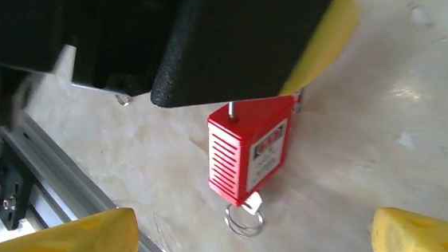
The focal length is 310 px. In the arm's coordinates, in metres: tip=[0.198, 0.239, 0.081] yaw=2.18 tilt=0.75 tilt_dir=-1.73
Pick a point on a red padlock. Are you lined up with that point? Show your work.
Red padlock: pixel (246, 151)
Going straight down, the gripper lands at: (336, 182)
Offset right in the picture ~ -0.020 m
Offset up in the picture ~ 0.019 m
Picture right, in the arm's axes = (cos(yaw), sin(yaw)) = (cos(2.18), sin(2.18)) = (-0.572, 0.820)
Picture up, in the arm's axes = (-sin(yaw), cos(yaw)) = (-0.820, -0.572)
Move = offset right * picture right + offset up * picture up = -0.020 * (-0.572, 0.820) + 0.019 * (-0.820, -0.572) = (-0.004, -0.027) m
Goal = tip + move = (0.198, 0.239) + (-0.004, -0.027) = (0.194, 0.212) m
Distance to move = sqrt((-0.004)**2 + (-0.027)**2) = 0.027 m
Lined up (within 0.02 m)? 0.027 >= 0.02, so no
